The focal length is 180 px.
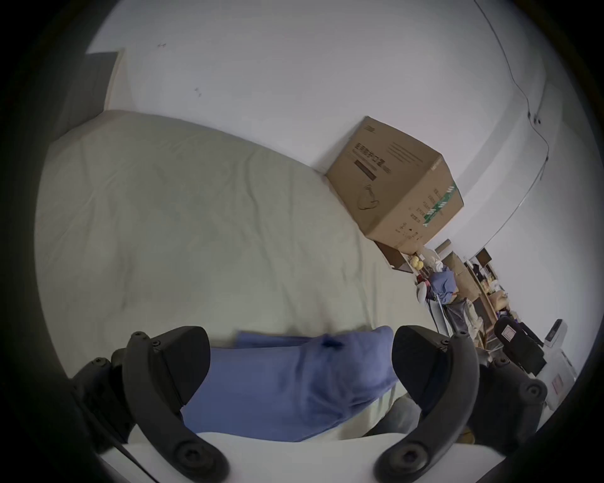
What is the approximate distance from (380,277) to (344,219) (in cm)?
30.0

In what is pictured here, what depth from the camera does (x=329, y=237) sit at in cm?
56.7

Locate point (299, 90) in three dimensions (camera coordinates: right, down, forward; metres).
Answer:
(-0.016, -0.799, 0.717)

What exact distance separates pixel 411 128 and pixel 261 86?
104.7 centimetres

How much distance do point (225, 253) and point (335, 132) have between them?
3.289ft

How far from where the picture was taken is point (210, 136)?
64.2 centimetres

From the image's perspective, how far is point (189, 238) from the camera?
28.8 centimetres

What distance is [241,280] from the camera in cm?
29.8

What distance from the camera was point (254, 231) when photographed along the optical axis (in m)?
0.40

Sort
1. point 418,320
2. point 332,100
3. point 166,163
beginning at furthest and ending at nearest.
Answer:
1. point 332,100
2. point 418,320
3. point 166,163

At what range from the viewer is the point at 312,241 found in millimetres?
500

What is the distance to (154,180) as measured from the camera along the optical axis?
1.044ft

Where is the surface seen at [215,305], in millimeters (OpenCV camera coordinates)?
(-133, 97, 241)

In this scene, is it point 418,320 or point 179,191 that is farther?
point 418,320

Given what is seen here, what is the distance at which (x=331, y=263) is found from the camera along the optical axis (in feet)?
1.57

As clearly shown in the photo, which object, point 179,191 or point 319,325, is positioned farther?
point 179,191

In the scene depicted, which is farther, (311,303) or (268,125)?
(268,125)

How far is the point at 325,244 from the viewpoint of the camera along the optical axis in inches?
20.74

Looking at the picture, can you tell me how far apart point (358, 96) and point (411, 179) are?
0.63 metres

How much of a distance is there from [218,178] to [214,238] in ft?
0.78

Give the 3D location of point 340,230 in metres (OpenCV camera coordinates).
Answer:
(0.144, -0.044, 0.657)

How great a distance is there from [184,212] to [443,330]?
1.03 m

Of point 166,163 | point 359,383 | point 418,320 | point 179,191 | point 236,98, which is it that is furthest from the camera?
point 236,98
